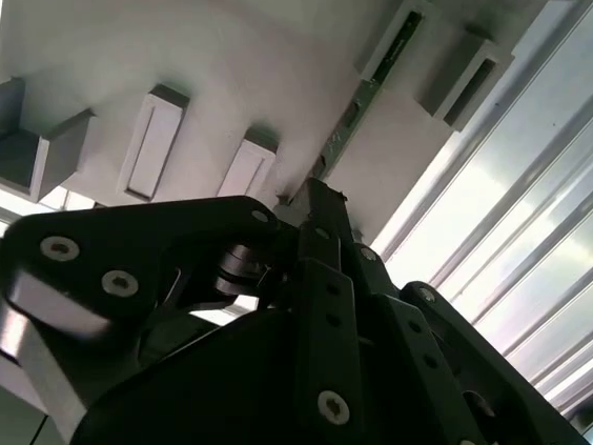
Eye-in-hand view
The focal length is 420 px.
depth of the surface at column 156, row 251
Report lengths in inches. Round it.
3 inches
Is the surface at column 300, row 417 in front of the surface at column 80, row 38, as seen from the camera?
yep
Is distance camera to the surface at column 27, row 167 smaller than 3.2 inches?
nope
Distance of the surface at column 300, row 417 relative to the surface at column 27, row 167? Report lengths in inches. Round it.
7 inches
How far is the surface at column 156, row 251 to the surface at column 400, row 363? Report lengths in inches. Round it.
2 inches
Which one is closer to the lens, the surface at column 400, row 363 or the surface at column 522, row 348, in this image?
the surface at column 400, row 363
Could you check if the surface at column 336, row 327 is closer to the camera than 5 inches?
yep
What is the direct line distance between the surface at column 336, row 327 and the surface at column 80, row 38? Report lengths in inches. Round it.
7 inches
